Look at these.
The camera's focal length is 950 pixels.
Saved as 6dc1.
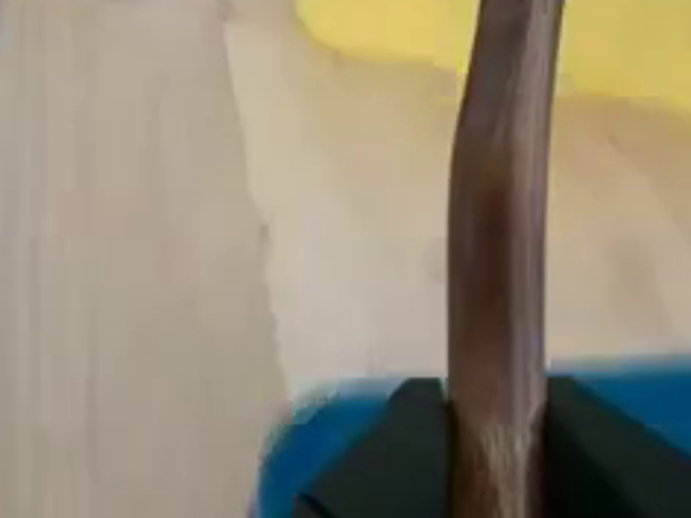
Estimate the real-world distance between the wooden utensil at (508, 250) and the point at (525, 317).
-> 0.7 cm
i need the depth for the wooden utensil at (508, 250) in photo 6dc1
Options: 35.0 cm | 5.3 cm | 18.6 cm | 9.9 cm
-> 9.9 cm
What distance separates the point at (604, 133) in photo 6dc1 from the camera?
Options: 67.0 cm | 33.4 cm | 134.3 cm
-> 33.4 cm
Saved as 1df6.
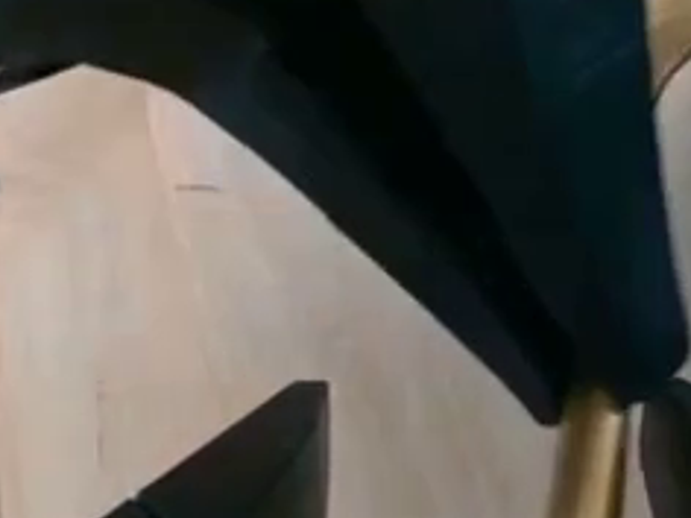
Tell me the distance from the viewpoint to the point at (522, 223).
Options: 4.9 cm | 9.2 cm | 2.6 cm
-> 9.2 cm
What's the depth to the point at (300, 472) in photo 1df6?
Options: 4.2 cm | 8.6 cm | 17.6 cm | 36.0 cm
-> 8.6 cm
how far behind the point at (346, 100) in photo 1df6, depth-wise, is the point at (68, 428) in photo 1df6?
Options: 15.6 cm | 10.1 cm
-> 10.1 cm
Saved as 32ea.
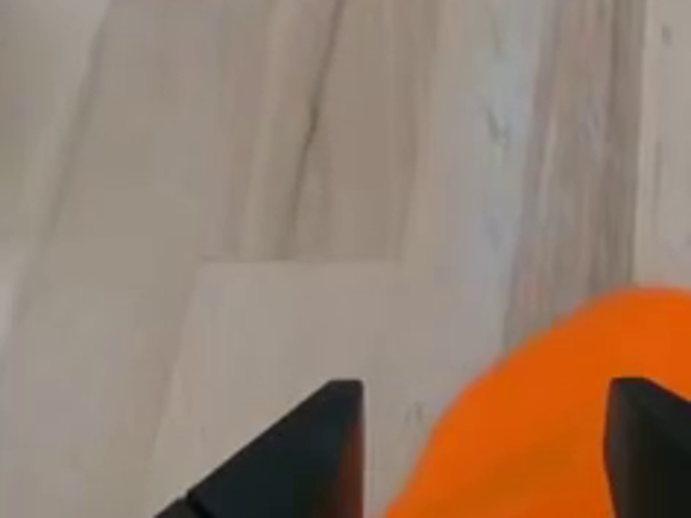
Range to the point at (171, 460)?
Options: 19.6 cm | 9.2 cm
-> 19.6 cm
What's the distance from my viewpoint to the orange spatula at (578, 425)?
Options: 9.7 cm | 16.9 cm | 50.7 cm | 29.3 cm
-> 16.9 cm
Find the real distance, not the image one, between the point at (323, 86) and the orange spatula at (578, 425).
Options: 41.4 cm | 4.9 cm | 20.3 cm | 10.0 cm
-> 10.0 cm
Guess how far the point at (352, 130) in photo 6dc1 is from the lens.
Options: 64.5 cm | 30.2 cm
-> 30.2 cm
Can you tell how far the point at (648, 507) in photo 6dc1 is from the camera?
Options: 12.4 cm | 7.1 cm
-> 7.1 cm
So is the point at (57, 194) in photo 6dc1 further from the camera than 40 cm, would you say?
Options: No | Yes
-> No
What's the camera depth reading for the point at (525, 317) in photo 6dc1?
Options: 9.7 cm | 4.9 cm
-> 9.7 cm
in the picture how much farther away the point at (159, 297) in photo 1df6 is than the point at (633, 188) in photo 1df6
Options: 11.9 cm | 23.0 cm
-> 11.9 cm
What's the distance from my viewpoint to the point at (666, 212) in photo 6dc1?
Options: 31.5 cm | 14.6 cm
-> 31.5 cm
